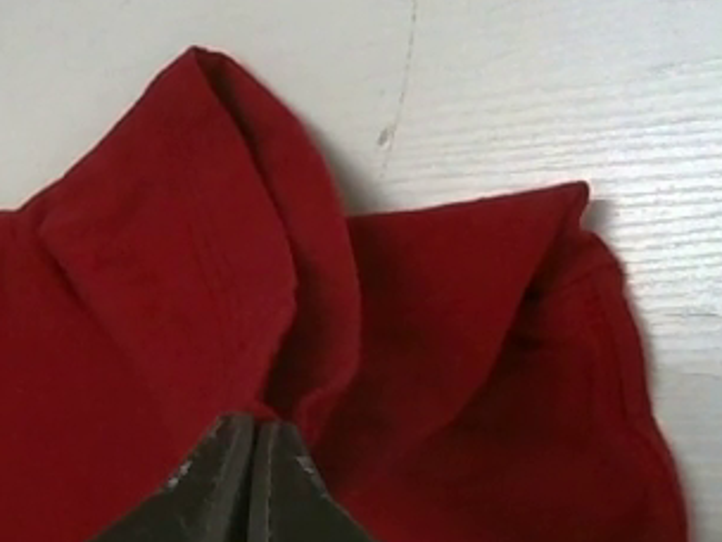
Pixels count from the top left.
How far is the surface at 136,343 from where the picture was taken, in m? Approximately 0.287 meters
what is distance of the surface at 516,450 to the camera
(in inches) Approximately 9.3 inches
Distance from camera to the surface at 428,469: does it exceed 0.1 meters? Yes
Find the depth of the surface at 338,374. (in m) Approximately 0.243 meters
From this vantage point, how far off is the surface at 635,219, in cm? Approximately 23.5 centimeters
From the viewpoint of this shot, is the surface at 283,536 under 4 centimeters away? No
